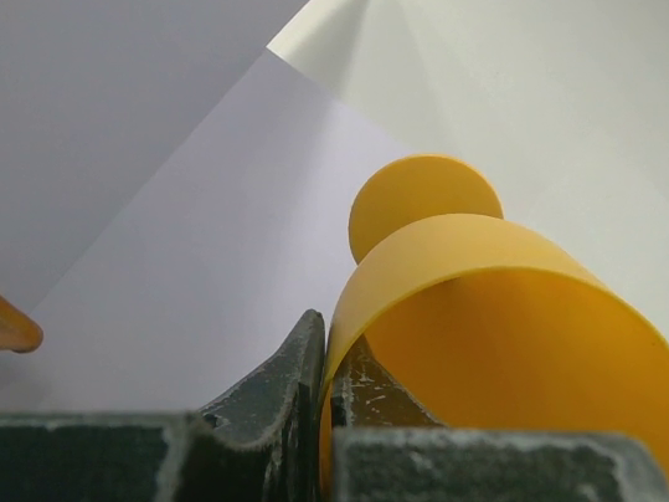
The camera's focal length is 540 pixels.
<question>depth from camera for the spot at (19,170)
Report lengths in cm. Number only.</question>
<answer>70.1</answer>
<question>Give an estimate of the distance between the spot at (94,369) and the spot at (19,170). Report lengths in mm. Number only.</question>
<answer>317</answer>
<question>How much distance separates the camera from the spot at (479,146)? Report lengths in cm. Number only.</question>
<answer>94.7</answer>
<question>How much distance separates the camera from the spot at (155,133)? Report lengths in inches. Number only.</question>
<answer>34.1</answer>
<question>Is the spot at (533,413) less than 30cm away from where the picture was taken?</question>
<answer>yes</answer>
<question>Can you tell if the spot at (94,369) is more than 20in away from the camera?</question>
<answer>yes</answer>
